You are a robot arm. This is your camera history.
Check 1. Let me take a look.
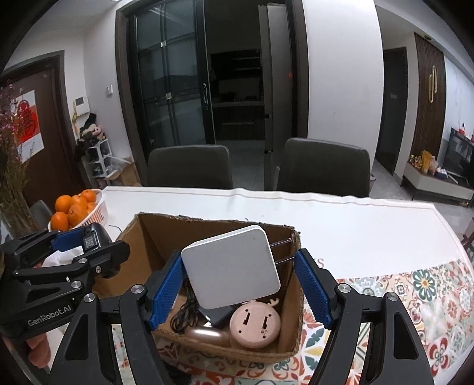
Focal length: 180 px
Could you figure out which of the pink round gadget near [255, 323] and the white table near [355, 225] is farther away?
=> Measured from the camera, the farther of the pink round gadget near [255, 323] and the white table near [355, 225] is the white table.
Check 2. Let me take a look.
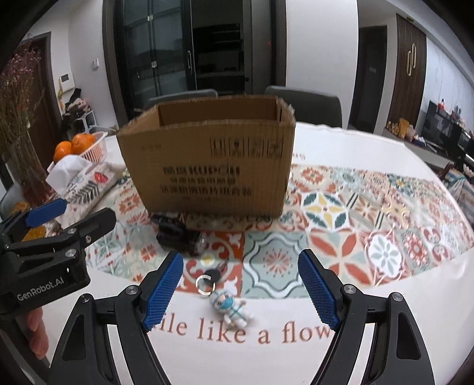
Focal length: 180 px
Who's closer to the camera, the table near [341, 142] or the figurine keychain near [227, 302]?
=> When the table near [341, 142] and the figurine keychain near [227, 302] are compared by distance to the camera, the closer is the figurine keychain.
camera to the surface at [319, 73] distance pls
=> The camera is separated from the surface at [319, 73] by 1022 mm.
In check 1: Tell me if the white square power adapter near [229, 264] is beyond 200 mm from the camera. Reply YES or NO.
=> NO
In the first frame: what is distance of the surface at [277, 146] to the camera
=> By my estimate, the surface at [277, 146] is 1492 mm from the camera.
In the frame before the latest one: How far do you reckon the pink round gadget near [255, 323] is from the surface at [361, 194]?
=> In the real scene, the pink round gadget near [255, 323] and the surface at [361, 194] are separated by 641 mm, point to point.
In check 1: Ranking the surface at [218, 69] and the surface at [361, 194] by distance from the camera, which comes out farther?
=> Out of the surface at [218, 69] and the surface at [361, 194], the one further from the camera is the surface at [218, 69].
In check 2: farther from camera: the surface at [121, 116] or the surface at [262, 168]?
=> Depth comparison of the surface at [121, 116] and the surface at [262, 168]: the farther is the surface at [121, 116].
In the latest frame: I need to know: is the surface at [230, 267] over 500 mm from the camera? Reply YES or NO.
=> NO
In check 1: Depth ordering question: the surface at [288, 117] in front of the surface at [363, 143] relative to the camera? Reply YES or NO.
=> NO
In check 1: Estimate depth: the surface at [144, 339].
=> The surface at [144, 339] has a depth from the camera of 45 mm.
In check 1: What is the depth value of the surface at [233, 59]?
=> In camera coordinates, the surface at [233, 59] has a depth of 2406 mm.
